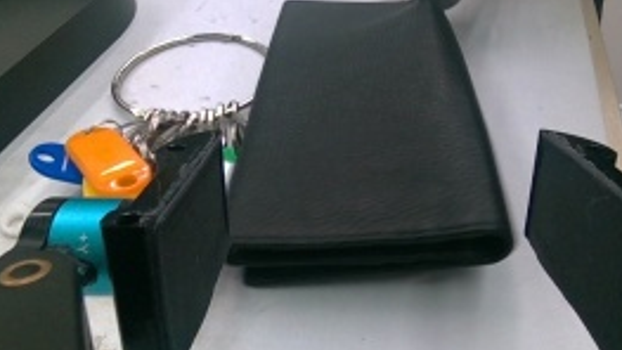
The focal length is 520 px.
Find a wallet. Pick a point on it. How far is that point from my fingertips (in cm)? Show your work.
Where the fingertips would meet: at (377, 194), depth ~ 11.4 cm
Wallet: at (365, 188), depth ~ 18.2 cm
Forward = object depth - fingertip depth = 18.2 - 11.4 = 6.8 cm
Right of the fingertips ~ 0.2 cm
Down from the fingertips ~ 0.2 cm
Straight-line distance = sqrt(forward**2 + right**2 + down**2) = sqrt(6.8**2 + 0.2**2 + 0.2**2) = 6.8 cm
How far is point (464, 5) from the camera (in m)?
0.318
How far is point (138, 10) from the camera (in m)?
0.339
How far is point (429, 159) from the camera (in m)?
0.189
